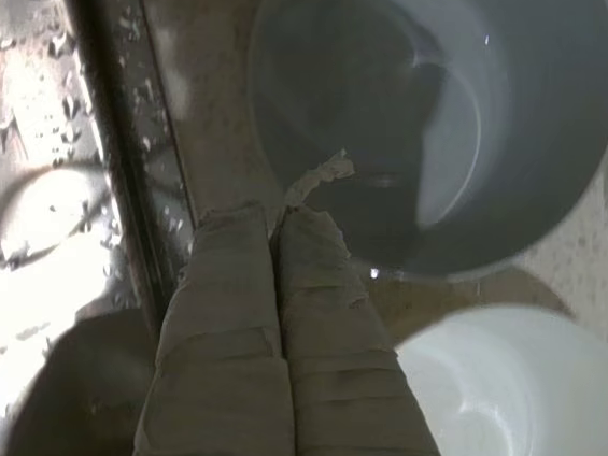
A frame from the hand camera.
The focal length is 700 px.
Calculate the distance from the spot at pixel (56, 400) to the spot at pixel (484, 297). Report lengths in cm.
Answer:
29.4 centimeters
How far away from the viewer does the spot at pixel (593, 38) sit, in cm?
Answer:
24.9 centimeters
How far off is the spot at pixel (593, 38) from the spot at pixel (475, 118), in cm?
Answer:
4.8 centimeters
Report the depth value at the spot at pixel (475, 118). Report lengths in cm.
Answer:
27.9 centimeters
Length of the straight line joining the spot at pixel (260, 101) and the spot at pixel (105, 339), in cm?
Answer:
25.0 centimeters
